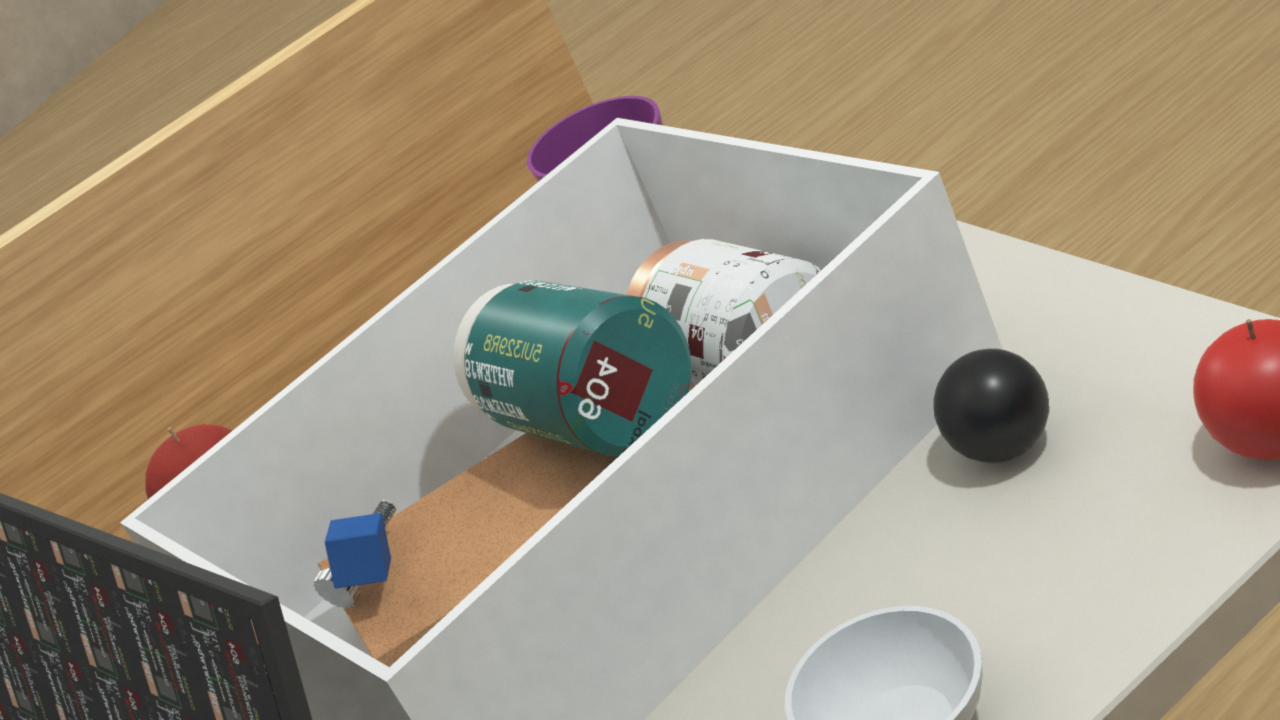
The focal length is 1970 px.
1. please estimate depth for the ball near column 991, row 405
948 millimeters
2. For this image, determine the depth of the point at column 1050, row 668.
860 millimeters
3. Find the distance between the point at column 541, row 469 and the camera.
1050 millimeters
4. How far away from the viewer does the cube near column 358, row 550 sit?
980 millimeters
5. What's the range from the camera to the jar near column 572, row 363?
968 millimeters
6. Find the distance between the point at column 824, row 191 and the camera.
1064 millimeters
